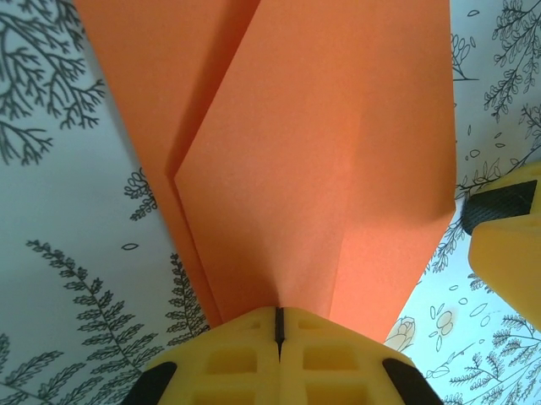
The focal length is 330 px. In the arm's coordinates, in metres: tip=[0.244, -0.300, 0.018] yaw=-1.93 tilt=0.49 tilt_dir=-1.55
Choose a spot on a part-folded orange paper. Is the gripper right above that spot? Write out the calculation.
Part-folded orange paper: pixel (290, 126)
Spot straight below the gripper: (273, 316)
Gap right in the image: about 0.004 m
Gap up in the image: about 0.055 m
Image right, in the arm's axes = (cos(yaw), sin(yaw)) = (cos(-1.93), sin(-1.93)) = (-0.352, -0.936)
Image up, in the arm's axes = (-sin(yaw), cos(yaw)) = (0.936, -0.352)
Move = gap right * image right + gap up * image up = 0.004 * (-0.352, -0.936) + 0.055 * (0.936, -0.352) = (0.050, -0.023) m
New position = tip + move = (0.244, -0.300) + (0.050, -0.023) = (0.294, -0.323) m
Length of the move = sqrt(0.050^2 + (-0.023)^2) = 0.055 m
Lined up (within 0.02 m)? 0.055 >= 0.02, so no
